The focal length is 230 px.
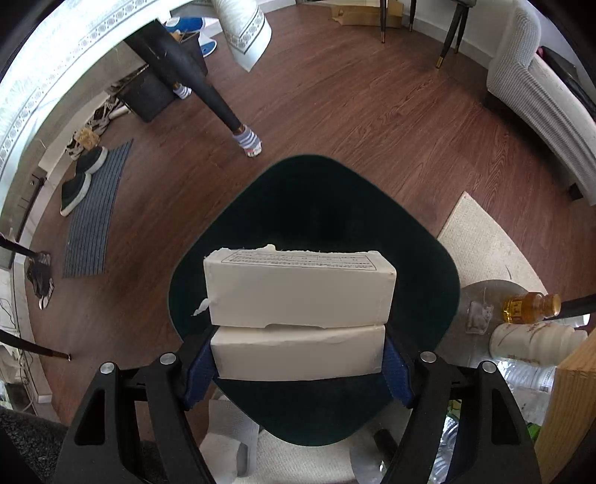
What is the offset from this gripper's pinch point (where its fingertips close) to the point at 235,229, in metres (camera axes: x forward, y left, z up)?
(0.081, 0.060, 0.057)

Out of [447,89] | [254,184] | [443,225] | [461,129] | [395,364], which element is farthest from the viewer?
[447,89]

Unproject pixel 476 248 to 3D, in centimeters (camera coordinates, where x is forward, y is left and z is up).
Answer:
(42.5, -43.1, 0.5)

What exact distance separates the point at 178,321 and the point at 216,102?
422mm

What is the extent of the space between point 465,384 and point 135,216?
78.0 centimetres

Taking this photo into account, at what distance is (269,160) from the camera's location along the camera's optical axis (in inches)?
21.72

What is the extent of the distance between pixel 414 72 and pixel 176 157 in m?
0.936

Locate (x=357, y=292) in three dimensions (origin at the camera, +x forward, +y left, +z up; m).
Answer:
(0.088, -0.024, -0.016)

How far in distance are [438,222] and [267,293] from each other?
511 mm

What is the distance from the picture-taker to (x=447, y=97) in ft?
1.827

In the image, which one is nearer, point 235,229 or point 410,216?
point 410,216

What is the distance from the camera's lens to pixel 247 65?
9.89 inches

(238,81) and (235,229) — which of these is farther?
(238,81)

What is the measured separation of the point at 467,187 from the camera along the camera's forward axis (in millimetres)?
469

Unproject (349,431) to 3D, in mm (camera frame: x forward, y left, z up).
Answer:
(142, -43, -149)

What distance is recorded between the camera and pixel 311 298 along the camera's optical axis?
0.088 metres

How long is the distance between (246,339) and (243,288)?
0.021m

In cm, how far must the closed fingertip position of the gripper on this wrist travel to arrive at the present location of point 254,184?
13.3

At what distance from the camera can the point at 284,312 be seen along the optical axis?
89 millimetres

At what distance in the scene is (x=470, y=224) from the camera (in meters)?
0.441

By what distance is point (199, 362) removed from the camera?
7.4cm

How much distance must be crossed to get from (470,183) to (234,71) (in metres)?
0.960

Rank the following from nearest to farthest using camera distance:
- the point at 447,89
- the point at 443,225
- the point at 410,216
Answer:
the point at 410,216, the point at 443,225, the point at 447,89

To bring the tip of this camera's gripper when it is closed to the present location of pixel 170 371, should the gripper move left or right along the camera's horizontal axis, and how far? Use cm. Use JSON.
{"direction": "left", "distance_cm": 4.7}

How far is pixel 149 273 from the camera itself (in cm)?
51.9

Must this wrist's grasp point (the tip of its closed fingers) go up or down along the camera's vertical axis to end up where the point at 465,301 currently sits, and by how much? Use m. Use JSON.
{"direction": "down", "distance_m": 0.045}

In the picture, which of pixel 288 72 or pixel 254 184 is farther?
pixel 288 72
